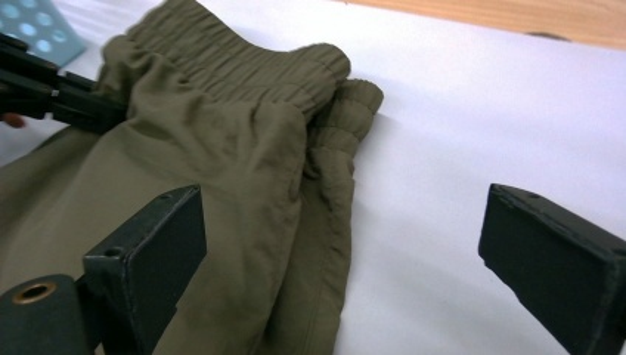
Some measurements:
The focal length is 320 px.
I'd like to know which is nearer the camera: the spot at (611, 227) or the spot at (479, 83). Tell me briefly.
Pretty sure it's the spot at (611, 227).

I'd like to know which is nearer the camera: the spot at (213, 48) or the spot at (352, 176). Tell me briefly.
Pretty sure it's the spot at (352, 176).

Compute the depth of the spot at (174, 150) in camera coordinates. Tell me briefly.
It's about 17.4 cm away.

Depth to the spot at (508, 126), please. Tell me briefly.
It's about 17.4 cm away.

